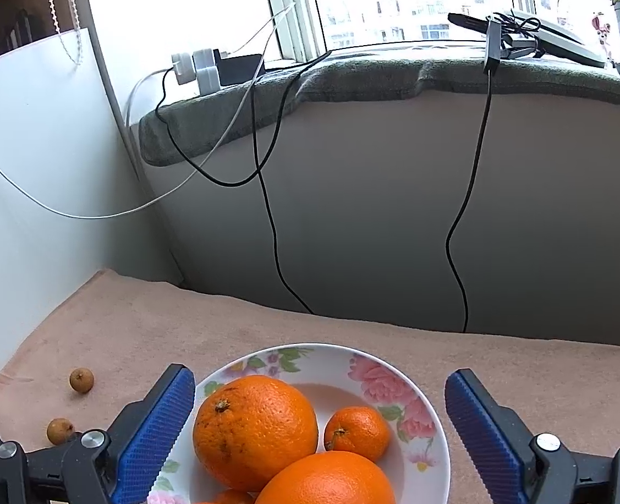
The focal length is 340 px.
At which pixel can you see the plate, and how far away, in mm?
(428,491), 130 mm

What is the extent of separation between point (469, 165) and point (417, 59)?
4.51 inches

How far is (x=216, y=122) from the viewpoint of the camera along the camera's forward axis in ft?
1.284

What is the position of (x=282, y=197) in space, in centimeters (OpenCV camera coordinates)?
(-3.3, -6.7, 40.8)

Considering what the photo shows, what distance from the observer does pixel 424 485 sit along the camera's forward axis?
0.442 feet

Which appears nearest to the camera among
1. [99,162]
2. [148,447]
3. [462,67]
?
[148,447]

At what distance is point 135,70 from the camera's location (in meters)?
0.467

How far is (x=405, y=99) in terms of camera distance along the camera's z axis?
29.0 cm

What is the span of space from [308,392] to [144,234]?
469mm

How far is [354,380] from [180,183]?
0.407 meters

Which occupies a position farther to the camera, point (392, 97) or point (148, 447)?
point (392, 97)

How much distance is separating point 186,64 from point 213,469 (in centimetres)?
46.7

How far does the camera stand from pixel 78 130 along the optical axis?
40.8 cm

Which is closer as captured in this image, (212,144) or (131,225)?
(212,144)

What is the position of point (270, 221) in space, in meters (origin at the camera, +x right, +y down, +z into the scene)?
(-0.050, -0.039, 0.424)

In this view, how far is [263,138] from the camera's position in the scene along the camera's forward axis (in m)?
0.376

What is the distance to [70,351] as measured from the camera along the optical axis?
321 millimetres

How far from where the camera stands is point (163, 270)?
1.959 ft
